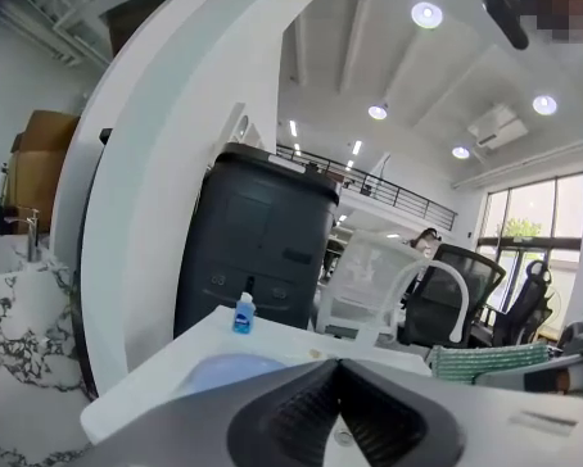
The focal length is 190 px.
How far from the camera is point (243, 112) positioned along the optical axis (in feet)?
6.231

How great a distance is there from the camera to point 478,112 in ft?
10.710

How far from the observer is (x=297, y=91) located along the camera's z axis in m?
5.225

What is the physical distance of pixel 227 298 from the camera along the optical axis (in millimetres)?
691

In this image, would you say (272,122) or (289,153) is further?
(289,153)

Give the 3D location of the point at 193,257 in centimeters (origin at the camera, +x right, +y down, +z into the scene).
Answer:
(-35.8, 7.7, 68.9)

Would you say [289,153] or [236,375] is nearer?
[236,375]

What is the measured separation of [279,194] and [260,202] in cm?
7.5

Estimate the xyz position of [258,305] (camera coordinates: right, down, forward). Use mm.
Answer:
(-131, 270, 708)

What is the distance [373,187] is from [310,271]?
5.867 meters

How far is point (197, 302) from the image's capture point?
2.225 ft

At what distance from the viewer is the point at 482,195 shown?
4584mm

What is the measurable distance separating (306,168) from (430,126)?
6444mm

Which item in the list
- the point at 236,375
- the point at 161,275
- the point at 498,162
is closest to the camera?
the point at 236,375

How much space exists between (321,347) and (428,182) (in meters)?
7.148

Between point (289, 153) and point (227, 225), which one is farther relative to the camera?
point (289, 153)

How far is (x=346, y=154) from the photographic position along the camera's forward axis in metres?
5.930

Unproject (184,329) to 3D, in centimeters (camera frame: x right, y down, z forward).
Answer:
(-42.7, 34.6, 66.6)

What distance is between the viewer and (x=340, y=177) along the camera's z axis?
19.319ft

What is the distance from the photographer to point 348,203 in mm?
5639

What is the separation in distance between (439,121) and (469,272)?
6.023m

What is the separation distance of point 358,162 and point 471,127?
11.576 ft

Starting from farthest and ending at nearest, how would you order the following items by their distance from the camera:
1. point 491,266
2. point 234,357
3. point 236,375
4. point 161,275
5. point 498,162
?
point 498,162 > point 491,266 > point 161,275 > point 234,357 > point 236,375
